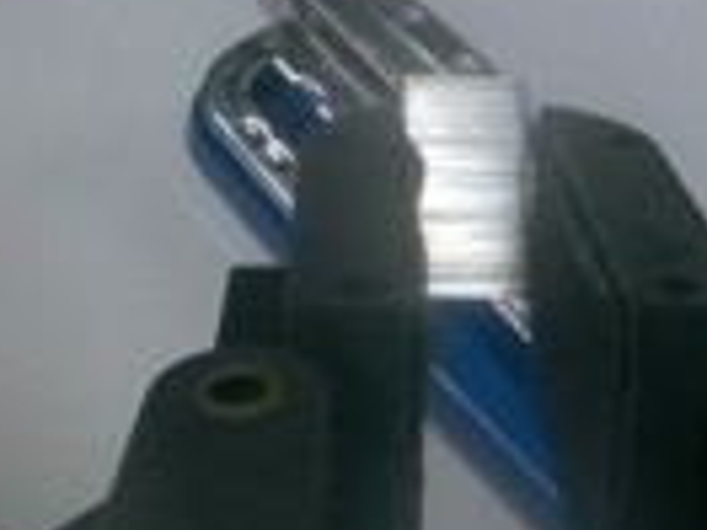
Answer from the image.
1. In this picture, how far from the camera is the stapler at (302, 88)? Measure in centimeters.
22.0 centimeters.
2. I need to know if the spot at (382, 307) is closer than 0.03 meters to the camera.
No.
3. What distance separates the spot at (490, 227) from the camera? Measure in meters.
0.096 meters.
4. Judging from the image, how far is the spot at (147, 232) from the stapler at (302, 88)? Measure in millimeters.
44 millimeters.
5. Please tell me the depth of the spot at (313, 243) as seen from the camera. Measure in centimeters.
8.4 centimeters.
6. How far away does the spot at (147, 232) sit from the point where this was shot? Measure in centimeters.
23.5 centimeters.
